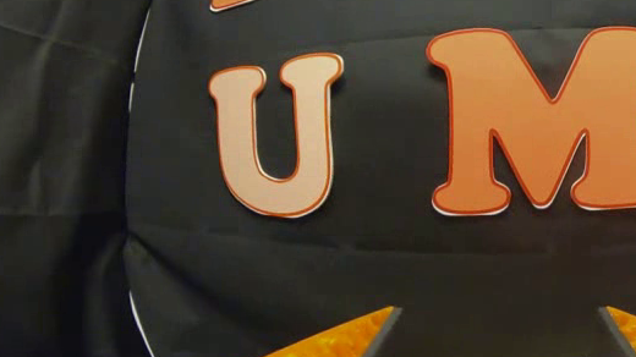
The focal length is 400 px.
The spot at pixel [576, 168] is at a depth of 0.480m.
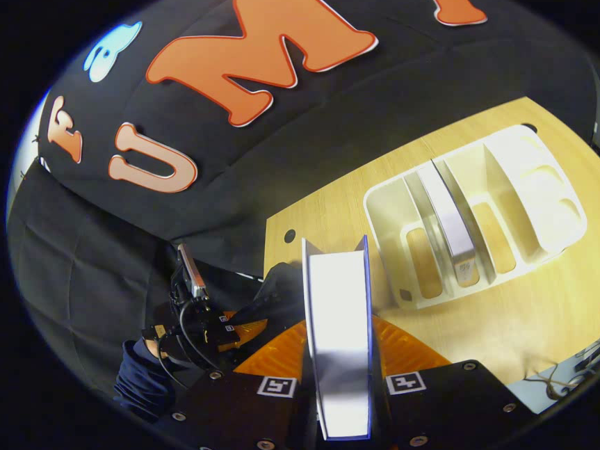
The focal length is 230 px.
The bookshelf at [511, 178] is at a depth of 0.215m.
